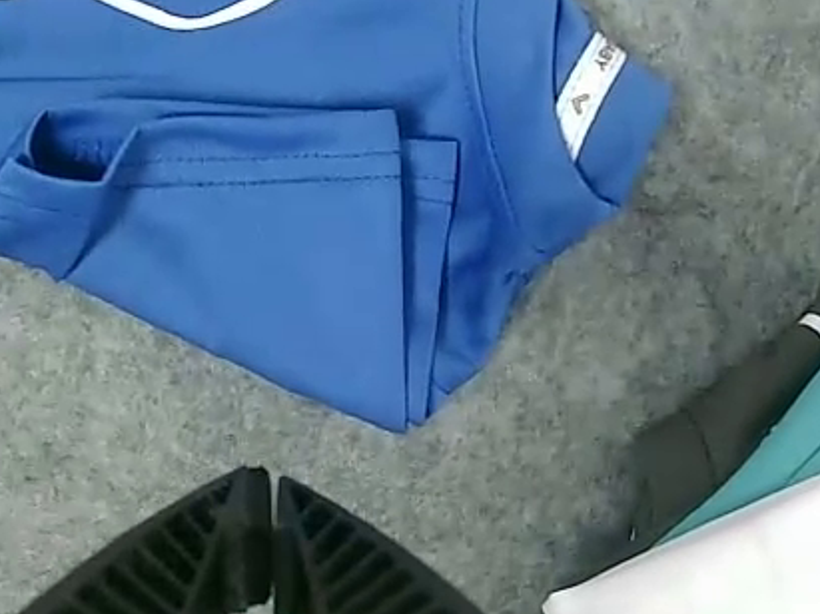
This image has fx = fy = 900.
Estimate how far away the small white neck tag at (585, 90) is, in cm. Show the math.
Physical span ≈ 2.7 cm
Edge pixels: (562, 136), (608, 45)
Span in pixels = √((608 - 562)² + (136 - 45)²) = 102 px
Depth = focal length · physical span / span in pixels = 900 · 2.7 / 102 = 23.8 cm
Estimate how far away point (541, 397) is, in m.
0.274
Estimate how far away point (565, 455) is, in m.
0.278
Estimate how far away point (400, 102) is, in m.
0.248
